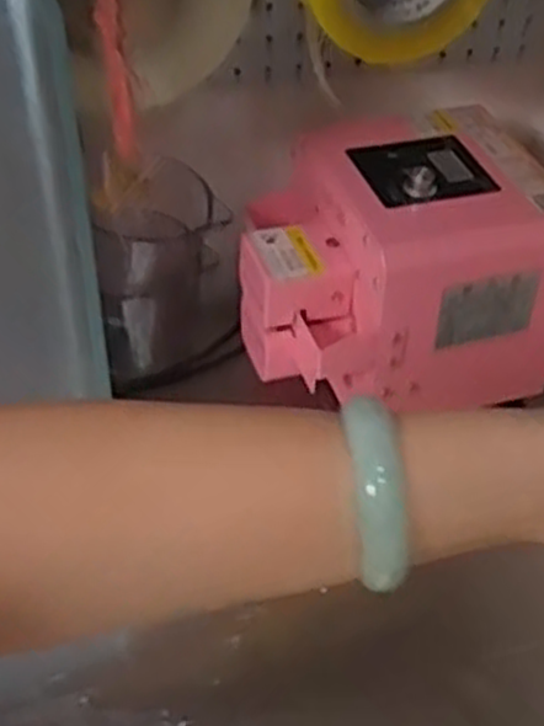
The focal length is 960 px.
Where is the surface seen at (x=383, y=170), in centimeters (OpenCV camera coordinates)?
(8.3, -14.3, 70.5)

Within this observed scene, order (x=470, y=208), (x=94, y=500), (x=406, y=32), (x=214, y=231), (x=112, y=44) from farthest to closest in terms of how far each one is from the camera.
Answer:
(x=214, y=231), (x=470, y=208), (x=406, y=32), (x=112, y=44), (x=94, y=500)

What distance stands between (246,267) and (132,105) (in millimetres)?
190

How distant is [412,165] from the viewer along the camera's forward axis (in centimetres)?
69.3

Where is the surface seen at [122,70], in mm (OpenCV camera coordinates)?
(-83, -164, 543)

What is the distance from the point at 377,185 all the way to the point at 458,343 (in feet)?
0.428

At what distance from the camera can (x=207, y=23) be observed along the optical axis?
56.3cm

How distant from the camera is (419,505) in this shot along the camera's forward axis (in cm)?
29.4

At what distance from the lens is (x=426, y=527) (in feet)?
0.976

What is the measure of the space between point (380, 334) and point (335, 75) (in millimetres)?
243

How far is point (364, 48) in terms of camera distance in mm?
594

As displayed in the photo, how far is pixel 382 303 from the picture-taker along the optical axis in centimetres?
66.0

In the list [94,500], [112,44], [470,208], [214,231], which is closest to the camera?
[94,500]

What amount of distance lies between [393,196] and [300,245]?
2.99 inches

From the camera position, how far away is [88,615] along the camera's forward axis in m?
0.286

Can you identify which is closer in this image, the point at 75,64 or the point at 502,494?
the point at 502,494

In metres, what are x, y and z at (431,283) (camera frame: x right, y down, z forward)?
(0.110, -0.055, 0.654)

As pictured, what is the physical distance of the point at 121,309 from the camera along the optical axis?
755 mm

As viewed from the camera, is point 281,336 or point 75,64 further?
point 281,336

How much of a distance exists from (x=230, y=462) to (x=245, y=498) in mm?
12

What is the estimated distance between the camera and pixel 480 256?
65.7 cm

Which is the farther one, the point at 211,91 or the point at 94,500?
the point at 211,91

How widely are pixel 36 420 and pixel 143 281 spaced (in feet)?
1.555
